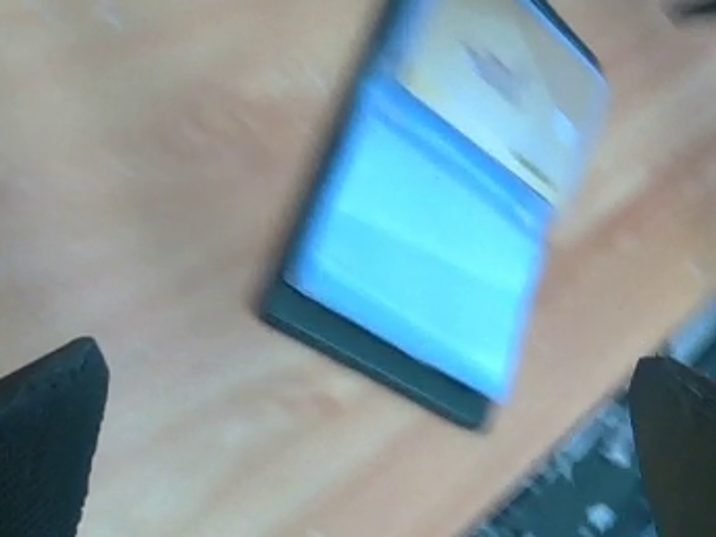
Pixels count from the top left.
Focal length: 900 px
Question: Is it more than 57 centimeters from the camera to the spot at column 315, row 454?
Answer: No

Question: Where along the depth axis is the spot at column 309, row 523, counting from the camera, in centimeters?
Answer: Its depth is about 27.9 centimeters.

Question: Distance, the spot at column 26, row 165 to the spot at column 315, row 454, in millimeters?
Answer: 122 millimeters

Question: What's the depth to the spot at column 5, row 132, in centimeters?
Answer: About 22.0 centimeters.

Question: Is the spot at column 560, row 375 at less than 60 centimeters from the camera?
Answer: Yes

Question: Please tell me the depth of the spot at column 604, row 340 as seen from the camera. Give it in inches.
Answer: Somewhere near 14.7 inches.

